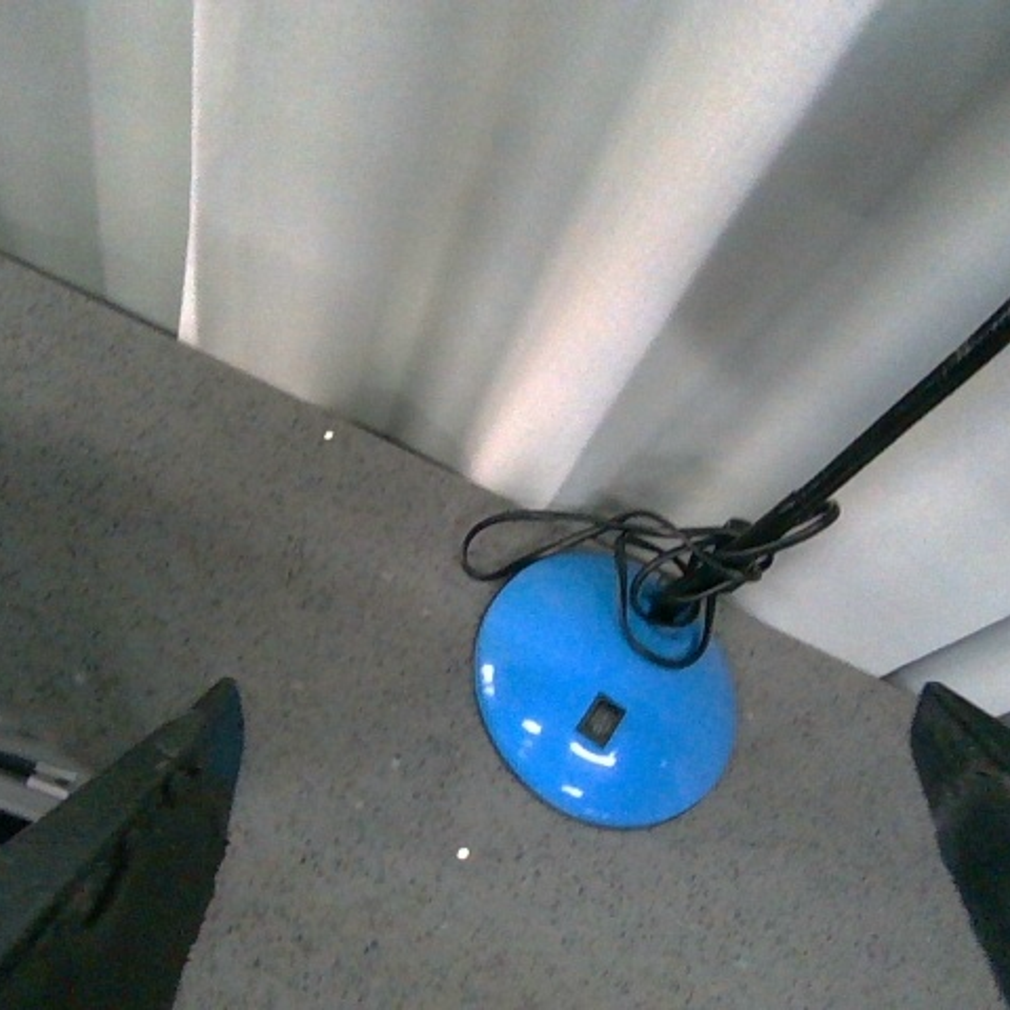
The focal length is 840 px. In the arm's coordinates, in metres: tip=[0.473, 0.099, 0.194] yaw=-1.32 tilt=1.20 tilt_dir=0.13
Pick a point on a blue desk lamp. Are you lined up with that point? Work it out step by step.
Blue desk lamp: pixel (602, 674)
Going straight down, the gripper lands at: (279, 1002)
Offset right in the image ≈ 0.120 m
Offset up in the image ≈ 0.133 m
Image right, in the arm's axes = (cos(yaw), sin(yaw)) = (cos(-1.32), sin(-1.32)) = (0.248, -0.969)
Image up, in the arm's axes = (-sin(yaw), cos(yaw)) = (0.969, 0.248)
Move = offset right × image right + offset up × image up = 0.120 × (0.248, -0.969) + 0.133 × (0.969, 0.248) = (0.159, -0.083) m
New position = tip + move = (0.473, 0.099) + (0.159, -0.083) = (0.632, 0.016) m
Length of the move = √(0.159² + (-0.083)²) = 0.179 m
Lined up (within 0.02 m)? 0.179 ≥ 0.02, so no
